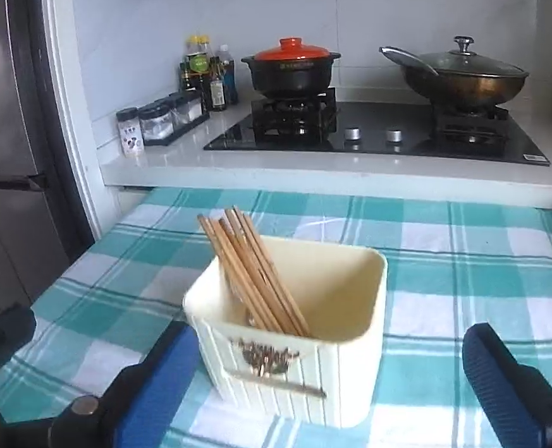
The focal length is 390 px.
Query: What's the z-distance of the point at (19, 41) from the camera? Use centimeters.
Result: About 69.0 cm.
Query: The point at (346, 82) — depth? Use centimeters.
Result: About 115.2 cm.
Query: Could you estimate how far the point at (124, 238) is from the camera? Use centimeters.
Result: About 67.5 cm.
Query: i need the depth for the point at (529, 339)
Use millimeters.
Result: About 367 mm.
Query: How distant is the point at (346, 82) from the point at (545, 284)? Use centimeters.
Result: About 90.5 cm.
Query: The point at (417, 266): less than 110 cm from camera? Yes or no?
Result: Yes.
